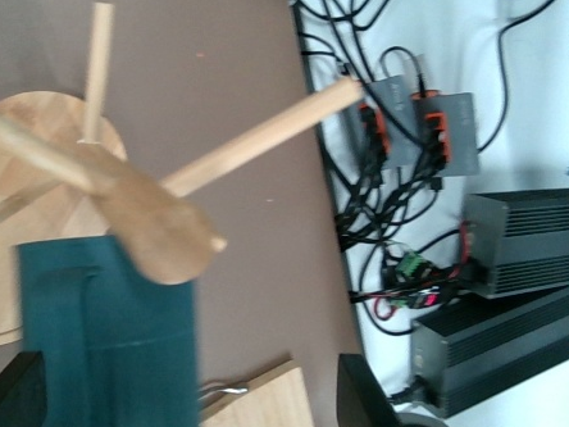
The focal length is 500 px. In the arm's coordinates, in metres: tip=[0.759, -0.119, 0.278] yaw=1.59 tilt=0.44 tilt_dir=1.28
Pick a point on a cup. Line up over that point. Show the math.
Cup: pixel (109, 363)
Spot straight below the gripper: (178, 364)
Offset right in the picture ≈ -0.024 m
Offset up in the picture ≈ 0.005 m
Picture right, in the arm's axes = (cos(yaw), sin(yaw)) = (cos(1.59), sin(1.59)) = (-0.019, 1.000)
Picture up, in the arm's axes = (-sin(yaw), cos(yaw)) = (-1.000, -0.019)
Move = offset right · picture right + offset up · picture up = -0.024 · (-0.019, 1.000) + 0.005 · (-1.000, -0.019) = (-0.005, -0.024) m
Goal = tip + move = (0.759, -0.119) + (-0.005, -0.024) = (0.754, -0.143) m
Distance to move = √((-0.005)² + (-0.024)²) = 0.025 m
Already lined up (within 0.02 m)? 0.025 ≥ 0.02, so no
